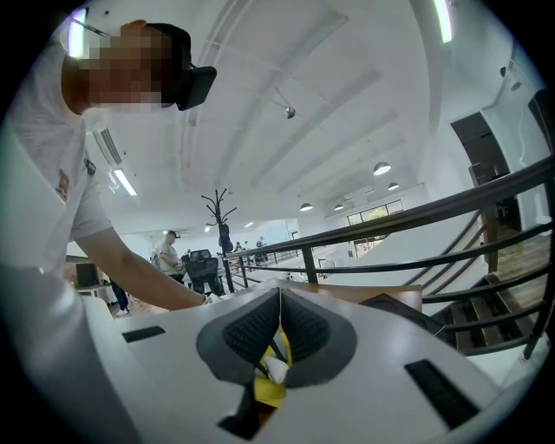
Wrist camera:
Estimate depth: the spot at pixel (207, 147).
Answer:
It's 3.19 m away.
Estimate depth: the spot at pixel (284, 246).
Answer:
It's 1.13 m away.
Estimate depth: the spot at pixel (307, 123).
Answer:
It's 3.16 m away.
